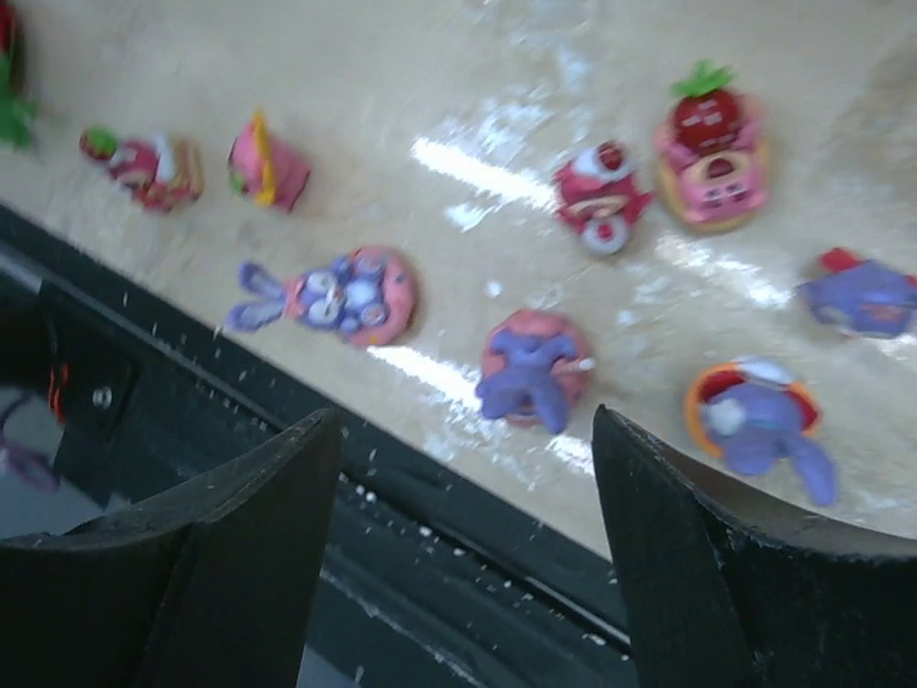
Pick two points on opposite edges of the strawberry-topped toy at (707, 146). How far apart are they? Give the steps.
True size ≈ 5.0 cm
Endpoints: (657, 150), (767, 143)
Size in the image = sqrt((767 - 657)^2 + (150 - 143)^2) = 110 px
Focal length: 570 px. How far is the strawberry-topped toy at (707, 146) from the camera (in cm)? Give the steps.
Distance = focal length * true size / size in the image = 570 * 5.0 / 110 = 25.9 cm
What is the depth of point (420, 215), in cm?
34.7
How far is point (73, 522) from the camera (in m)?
0.437
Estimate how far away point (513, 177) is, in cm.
32.7
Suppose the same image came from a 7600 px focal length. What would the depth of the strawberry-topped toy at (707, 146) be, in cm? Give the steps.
Distance = focal length * true size / size in the image = 7600 * 5.0 / 110 = 345.5 cm
